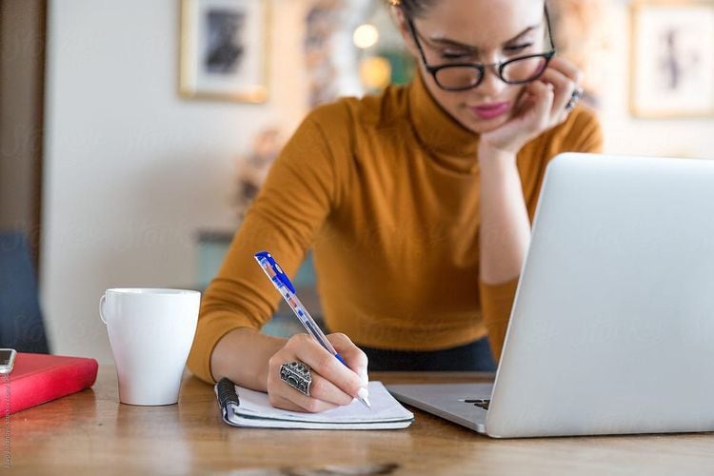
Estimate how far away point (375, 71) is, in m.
3.113
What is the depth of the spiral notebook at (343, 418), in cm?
71.3
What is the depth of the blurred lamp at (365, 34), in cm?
309.6
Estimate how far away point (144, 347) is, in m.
0.773
